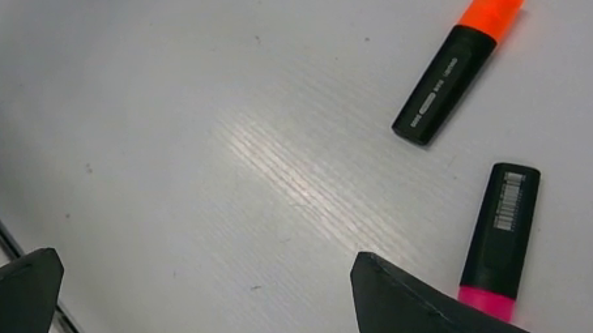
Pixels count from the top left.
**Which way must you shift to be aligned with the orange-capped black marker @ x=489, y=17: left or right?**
Right

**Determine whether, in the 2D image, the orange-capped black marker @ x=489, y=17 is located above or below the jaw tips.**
Above

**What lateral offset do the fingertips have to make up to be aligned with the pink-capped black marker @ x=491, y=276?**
0.144 m right

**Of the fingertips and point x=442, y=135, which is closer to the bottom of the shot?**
The fingertips

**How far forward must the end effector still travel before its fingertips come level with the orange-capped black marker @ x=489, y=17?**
0.193 m

